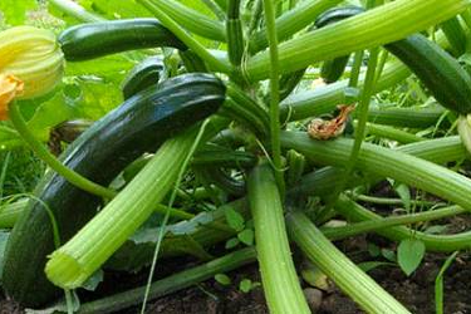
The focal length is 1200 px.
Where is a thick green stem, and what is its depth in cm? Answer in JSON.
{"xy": [119, 216], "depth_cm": 87.5}
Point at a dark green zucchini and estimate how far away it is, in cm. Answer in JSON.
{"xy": [101, 168], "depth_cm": 100.6}
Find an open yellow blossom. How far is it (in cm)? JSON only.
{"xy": [8, 69], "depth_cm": 87.1}
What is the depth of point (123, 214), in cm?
87.9
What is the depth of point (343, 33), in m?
0.949
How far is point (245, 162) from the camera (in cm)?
109.3
